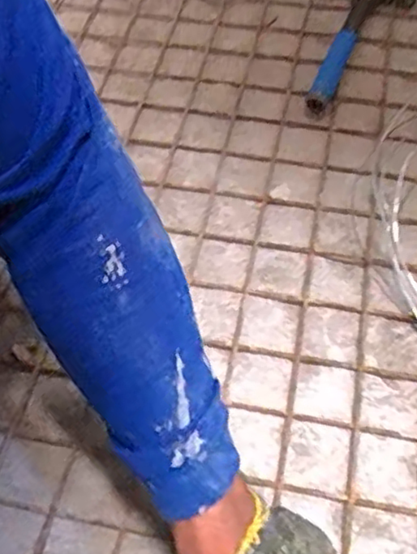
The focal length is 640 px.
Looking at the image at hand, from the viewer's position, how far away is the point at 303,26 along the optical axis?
0.804 meters

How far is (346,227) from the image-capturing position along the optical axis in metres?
0.633

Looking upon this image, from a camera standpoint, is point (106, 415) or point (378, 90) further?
point (378, 90)

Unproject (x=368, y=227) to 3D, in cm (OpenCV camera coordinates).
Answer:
(16.0, -5.0, 63.1)

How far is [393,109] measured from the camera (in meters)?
0.690

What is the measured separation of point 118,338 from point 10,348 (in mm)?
268

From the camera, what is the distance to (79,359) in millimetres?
367

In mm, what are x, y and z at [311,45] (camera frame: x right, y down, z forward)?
(130, -291, 782)

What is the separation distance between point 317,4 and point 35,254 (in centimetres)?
65.1

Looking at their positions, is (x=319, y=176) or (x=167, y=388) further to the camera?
(x=319, y=176)

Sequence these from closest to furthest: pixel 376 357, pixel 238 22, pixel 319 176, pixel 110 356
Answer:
pixel 110 356
pixel 376 357
pixel 319 176
pixel 238 22

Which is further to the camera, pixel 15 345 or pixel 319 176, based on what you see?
pixel 319 176

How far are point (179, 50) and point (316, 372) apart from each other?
456 mm

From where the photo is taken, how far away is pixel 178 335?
0.365 m

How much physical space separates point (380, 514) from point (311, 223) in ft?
0.915

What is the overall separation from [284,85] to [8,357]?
43.8 cm

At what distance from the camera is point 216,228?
64.1 centimetres

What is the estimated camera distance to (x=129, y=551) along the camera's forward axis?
1.624 ft

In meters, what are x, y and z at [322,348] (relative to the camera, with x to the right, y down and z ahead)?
(0.101, 0.063, 0.569)

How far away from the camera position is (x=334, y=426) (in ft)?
1.748

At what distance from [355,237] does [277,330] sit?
12.5cm

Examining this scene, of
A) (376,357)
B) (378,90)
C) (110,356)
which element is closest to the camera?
(110,356)

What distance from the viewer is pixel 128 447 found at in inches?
14.57
